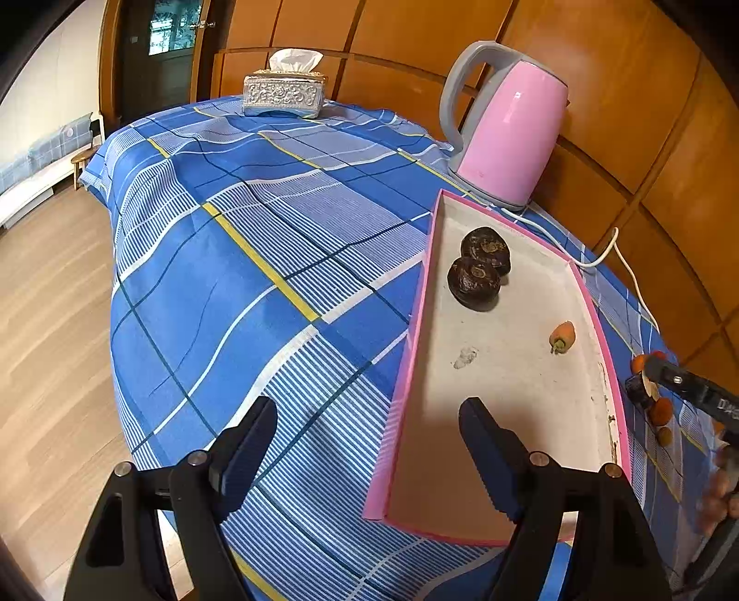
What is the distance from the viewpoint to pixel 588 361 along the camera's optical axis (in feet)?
0.654

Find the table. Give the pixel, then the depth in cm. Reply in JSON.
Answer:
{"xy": [231, 259], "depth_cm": 17.7}

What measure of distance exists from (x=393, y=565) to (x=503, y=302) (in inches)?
8.41

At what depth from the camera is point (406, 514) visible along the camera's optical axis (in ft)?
0.350

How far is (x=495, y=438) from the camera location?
0.082 metres

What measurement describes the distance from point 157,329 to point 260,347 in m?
0.100

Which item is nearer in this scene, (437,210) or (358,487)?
(358,487)

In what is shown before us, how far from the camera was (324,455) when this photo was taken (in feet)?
0.460

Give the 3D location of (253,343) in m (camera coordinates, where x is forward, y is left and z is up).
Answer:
(0.157, 0.067, -0.012)

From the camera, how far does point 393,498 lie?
111 millimetres

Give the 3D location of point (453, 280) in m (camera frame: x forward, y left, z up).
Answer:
(0.196, -0.062, 0.030)

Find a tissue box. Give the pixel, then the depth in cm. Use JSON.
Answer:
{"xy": [284, 90], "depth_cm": 39.6}

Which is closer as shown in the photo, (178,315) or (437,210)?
(178,315)

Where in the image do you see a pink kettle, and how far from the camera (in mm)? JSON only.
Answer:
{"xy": [504, 134], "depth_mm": 283}

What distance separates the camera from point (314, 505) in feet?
0.454

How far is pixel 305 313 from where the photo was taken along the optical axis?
0.542 ft

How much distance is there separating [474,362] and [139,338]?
0.812ft

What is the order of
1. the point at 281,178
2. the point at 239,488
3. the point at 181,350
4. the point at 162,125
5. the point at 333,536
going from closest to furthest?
the point at 239,488 → the point at 333,536 → the point at 181,350 → the point at 281,178 → the point at 162,125

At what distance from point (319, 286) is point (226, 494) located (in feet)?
0.454

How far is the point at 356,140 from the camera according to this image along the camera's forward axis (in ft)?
1.288
